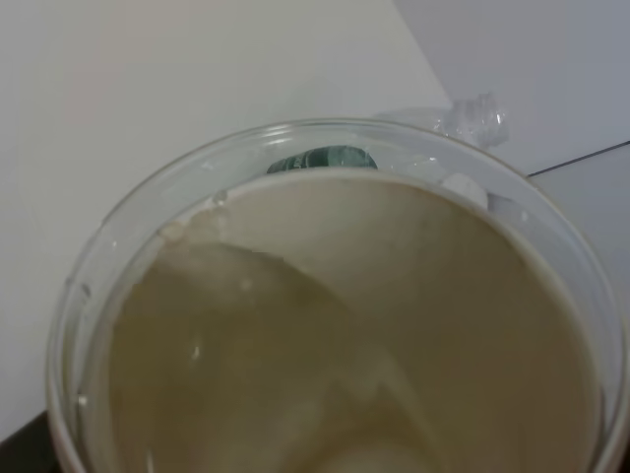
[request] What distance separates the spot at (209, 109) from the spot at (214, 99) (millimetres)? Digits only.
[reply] 12
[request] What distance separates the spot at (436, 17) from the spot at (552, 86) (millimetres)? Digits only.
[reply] 135
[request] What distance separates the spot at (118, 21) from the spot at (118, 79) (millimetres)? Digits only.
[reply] 42
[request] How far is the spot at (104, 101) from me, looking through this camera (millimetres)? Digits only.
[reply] 339
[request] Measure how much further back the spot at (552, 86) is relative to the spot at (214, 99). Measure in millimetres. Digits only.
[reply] 193
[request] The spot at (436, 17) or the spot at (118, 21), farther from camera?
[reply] spot at (436, 17)
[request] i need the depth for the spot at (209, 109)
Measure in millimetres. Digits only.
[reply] 398
